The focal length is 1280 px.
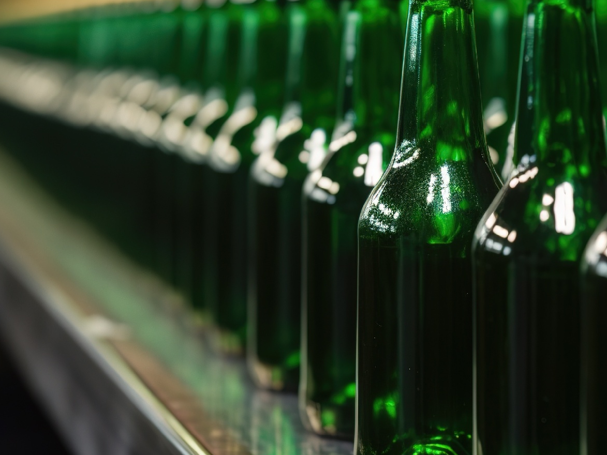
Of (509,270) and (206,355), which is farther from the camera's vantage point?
(206,355)

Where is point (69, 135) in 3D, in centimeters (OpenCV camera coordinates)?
(-35, -14, 197)

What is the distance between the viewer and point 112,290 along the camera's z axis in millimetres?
1378

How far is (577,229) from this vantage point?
22.0 inches

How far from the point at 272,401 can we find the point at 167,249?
450 millimetres

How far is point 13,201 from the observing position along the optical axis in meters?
2.19

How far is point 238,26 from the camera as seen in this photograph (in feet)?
3.83

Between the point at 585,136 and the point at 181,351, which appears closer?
the point at 585,136

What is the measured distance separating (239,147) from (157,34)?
48cm

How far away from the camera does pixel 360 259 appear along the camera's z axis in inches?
27.0

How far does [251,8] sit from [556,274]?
1.94 feet

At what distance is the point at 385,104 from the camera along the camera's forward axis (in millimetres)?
814

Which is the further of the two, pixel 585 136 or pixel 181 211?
pixel 181 211

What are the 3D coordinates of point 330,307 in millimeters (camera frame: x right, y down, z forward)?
(17, 50, 796)

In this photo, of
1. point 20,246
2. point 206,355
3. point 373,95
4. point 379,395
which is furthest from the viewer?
point 20,246

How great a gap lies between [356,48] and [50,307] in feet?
1.89

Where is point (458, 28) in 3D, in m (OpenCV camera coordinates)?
(0.08, -0.10, 0.65)

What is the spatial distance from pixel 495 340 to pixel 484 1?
1.29 ft

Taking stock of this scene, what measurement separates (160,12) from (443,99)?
0.89 metres

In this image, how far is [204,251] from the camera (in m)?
1.16

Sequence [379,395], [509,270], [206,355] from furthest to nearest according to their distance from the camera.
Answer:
[206,355] → [379,395] → [509,270]

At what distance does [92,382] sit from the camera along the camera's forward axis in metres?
1.04

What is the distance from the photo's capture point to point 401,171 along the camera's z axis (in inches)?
26.3
